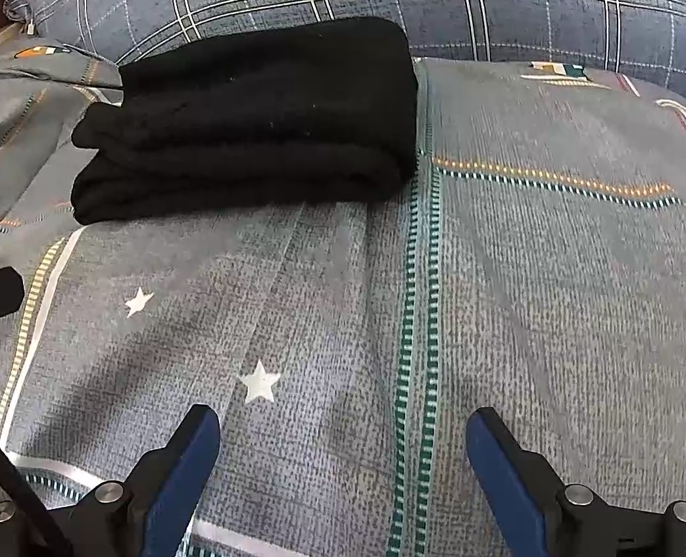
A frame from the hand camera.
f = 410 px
How far off is the surface at (307, 296) from the surface at (59, 299), in cm? Just the number. 15.5
Where in the image do you see the pants, and how far from the camera (in cm)? If it isn't there, say 'can't see it'. (250, 119), 18.4 centimeters
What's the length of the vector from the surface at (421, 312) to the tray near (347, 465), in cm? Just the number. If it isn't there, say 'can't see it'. can't see it
